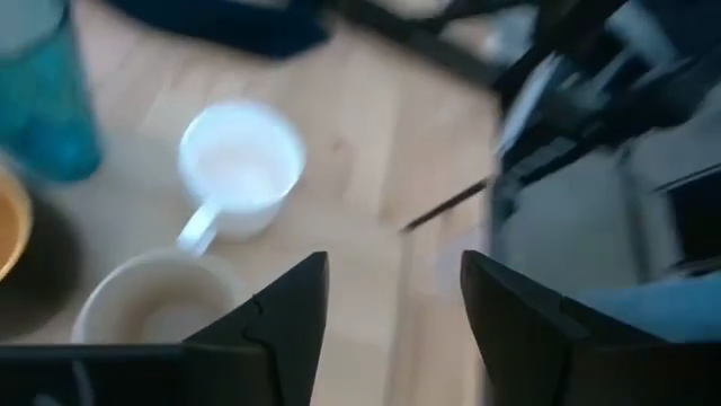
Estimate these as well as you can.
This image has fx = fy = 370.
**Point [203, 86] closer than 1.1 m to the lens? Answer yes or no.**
Yes.

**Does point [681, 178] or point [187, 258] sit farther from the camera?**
Point [681, 178].

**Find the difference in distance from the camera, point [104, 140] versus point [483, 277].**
~0.232 m.

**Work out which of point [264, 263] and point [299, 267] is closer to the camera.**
Point [299, 267].

